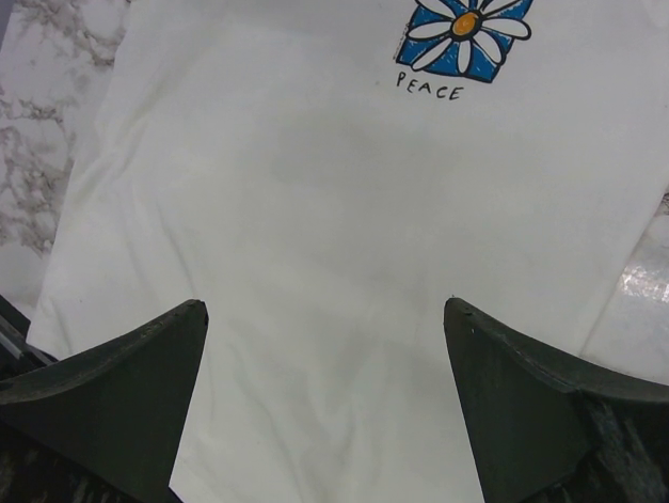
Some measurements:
Can you tell if the spot at x=143, y=186 is closer to the camera than the spot at x=398, y=207?
Answer: No
I need to know which of the spot at x=509, y=188 and the spot at x=37, y=161 is farther from the camera.
Answer: In this photo, of the spot at x=509, y=188 and the spot at x=37, y=161, the more distant one is the spot at x=37, y=161.
Answer this for the image: the spot at x=9, y=329 closer to the camera than the spot at x=388, y=429?
Answer: No
Depth estimate for the spot at x=427, y=484, please.
Answer: The depth of the spot at x=427, y=484 is 264 millimetres.
Between the spot at x=143, y=186 and the spot at x=9, y=329, how far is it?
Answer: The direct distance between the spot at x=9, y=329 and the spot at x=143, y=186 works out to 271 millimetres.
